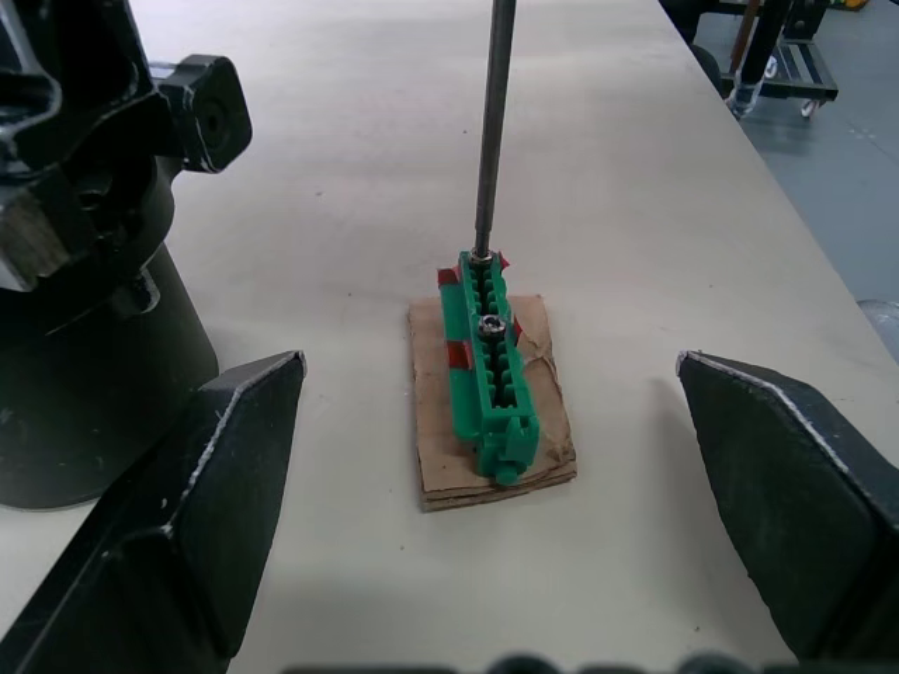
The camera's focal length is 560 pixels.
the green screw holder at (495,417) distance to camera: 85 mm
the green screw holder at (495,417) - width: 13 mm
